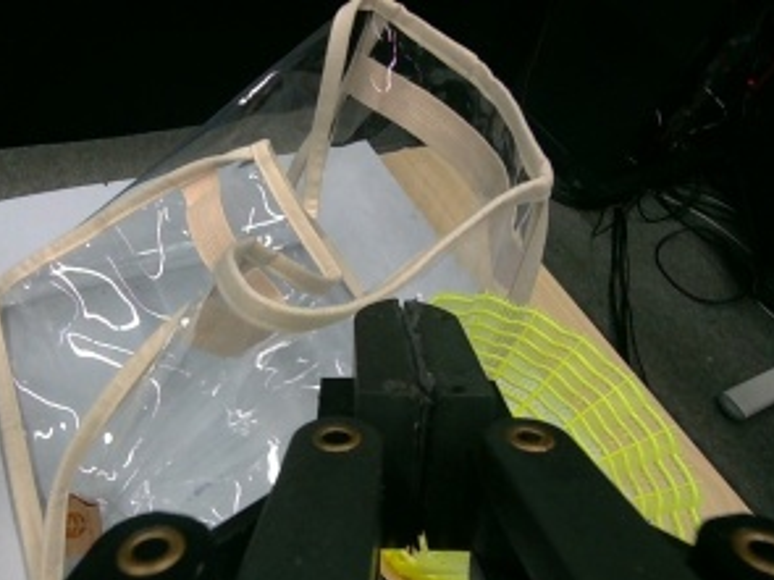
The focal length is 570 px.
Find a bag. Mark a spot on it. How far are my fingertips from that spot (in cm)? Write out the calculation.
Where the fingertips would meet: at (398, 347), depth ≈ 11.2 cm
Bag: at (352, 192), depth ≈ 50.8 cm
Forward = object depth - fingertip depth = 50.8 - 11.2 = 39.6 cm
Right of the fingertips ≈ -0.9 cm
Down from the fingertips ≈ -11.4 cm
Straight-line distance = sqrt(forward^2 + right^2 + down^2) = sqrt(39.6^2 + (-0.9)^2 + (-11.4)^2) = 41.2 cm
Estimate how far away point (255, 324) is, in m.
0.175
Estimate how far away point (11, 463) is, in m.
0.312
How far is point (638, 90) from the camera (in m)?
1.401
